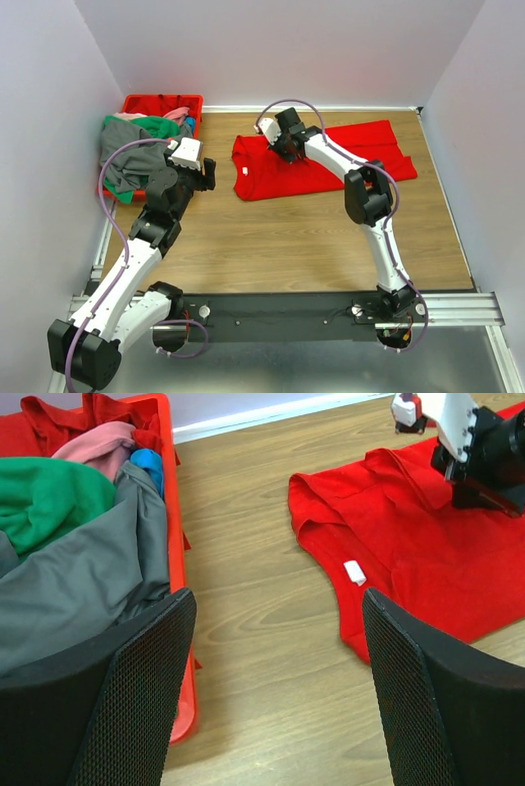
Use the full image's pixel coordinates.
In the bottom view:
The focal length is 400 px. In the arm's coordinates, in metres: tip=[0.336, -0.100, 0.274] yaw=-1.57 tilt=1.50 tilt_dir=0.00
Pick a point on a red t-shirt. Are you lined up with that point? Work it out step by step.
Red t-shirt: pixel (443, 554)
Where the gripper would land if lowered vertically: (304, 735)
Error right in the image: about 0.158 m
Error up in the image: about 0.179 m
Image right, in the arm's axes = (cos(yaw), sin(yaw)) = (cos(-1.57), sin(-1.57)) = (0.001, -1.000)
Image up, in the arm's axes = (-sin(yaw), cos(yaw)) = (1.000, 0.001)
Move = error right * image right + error up * image up = 0.158 * (0.001, -1.000) + 0.179 * (1.000, 0.001) = (0.179, -0.158) m
Target = tip + move = (0.336, -0.100) + (0.179, -0.158) = (0.515, -0.258) m
Distance to move = sqrt(0.179^2 + (-0.158)^2) = 0.239 m
Lined up (within 0.02 m)? 0.239 >= 0.02, so no
